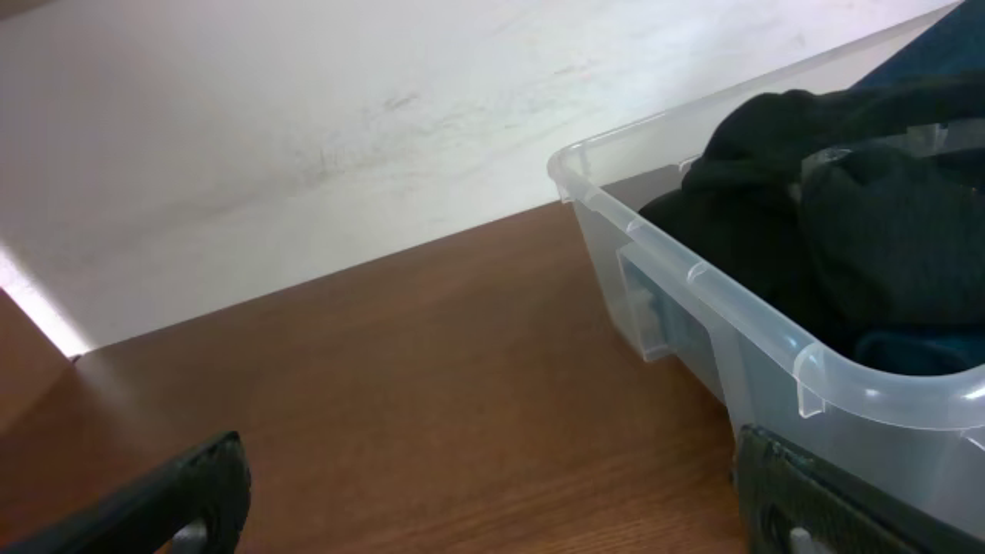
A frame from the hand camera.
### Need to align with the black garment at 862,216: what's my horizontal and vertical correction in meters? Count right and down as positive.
[0.135, -0.013]

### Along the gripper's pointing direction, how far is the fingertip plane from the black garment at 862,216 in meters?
0.102

